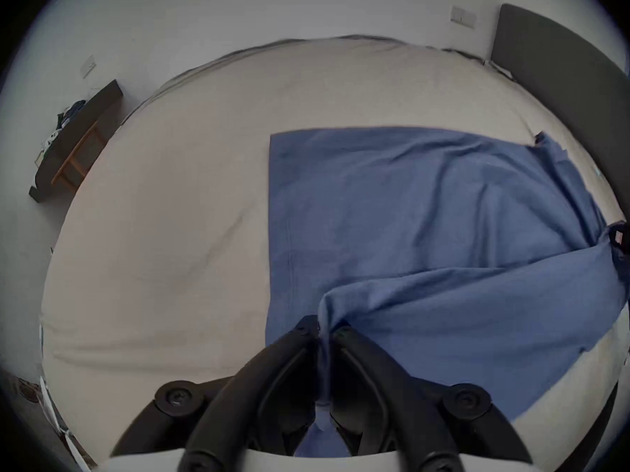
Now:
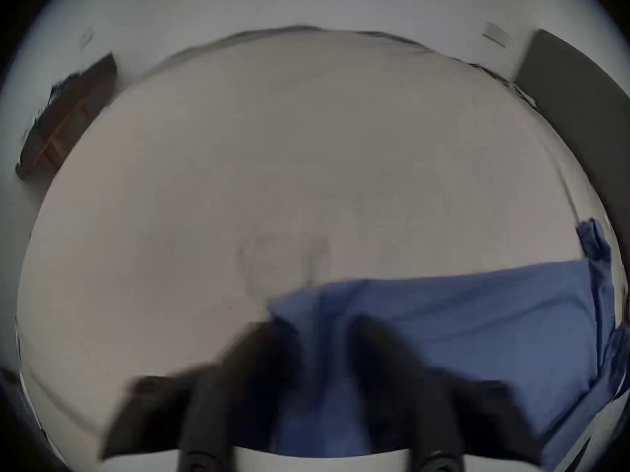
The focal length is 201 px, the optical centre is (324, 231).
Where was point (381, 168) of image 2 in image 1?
[347, 126]
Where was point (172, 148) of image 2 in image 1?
[210, 134]
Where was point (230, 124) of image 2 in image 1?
[250, 116]
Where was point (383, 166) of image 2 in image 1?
[349, 125]
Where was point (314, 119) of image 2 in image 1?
[305, 106]
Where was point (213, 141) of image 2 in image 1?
[241, 126]
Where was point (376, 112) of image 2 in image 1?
[346, 97]
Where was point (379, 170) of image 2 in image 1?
[346, 127]
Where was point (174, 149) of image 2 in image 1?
[212, 134]
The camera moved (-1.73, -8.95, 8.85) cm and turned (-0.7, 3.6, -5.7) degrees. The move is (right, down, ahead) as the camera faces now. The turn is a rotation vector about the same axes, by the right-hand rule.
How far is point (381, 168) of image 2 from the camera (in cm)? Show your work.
Match in image 1: (347, 126)
Lens distortion: too large to triangulate
Depth by eye ≈ 16.0 cm
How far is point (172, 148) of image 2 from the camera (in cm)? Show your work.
Match in image 1: (210, 134)
Lens distortion: too large to triangulate
Depth by eye ≈ 17.0 cm
